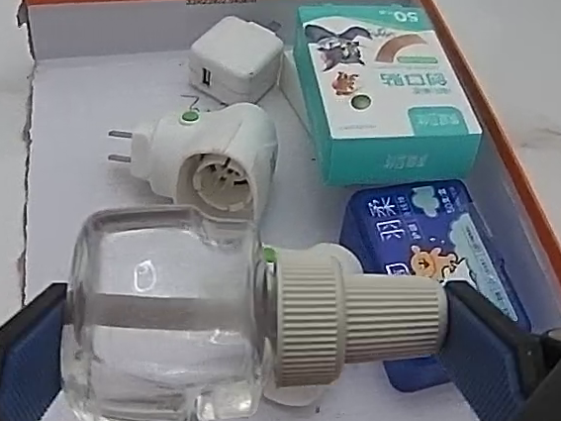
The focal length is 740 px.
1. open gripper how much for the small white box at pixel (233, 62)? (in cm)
4.7
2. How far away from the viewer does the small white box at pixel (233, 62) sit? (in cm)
38.3
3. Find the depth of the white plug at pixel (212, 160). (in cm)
31.1
